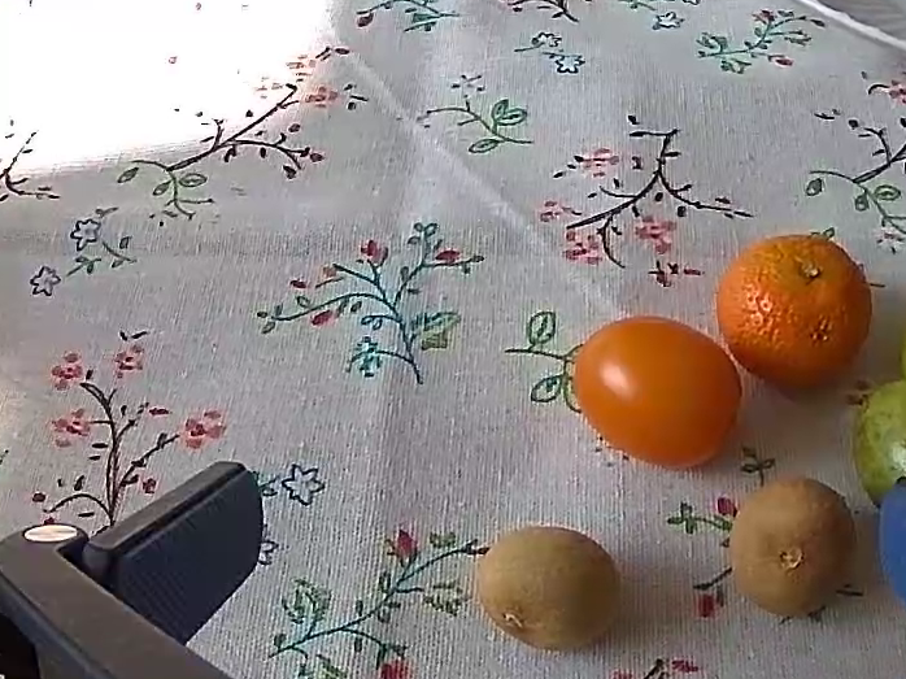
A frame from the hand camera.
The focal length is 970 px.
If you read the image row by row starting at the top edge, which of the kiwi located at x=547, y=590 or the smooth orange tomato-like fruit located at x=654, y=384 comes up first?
The smooth orange tomato-like fruit.
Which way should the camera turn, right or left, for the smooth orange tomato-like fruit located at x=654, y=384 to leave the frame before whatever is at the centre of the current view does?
Left.
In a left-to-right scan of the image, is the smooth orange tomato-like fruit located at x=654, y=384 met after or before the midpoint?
After.
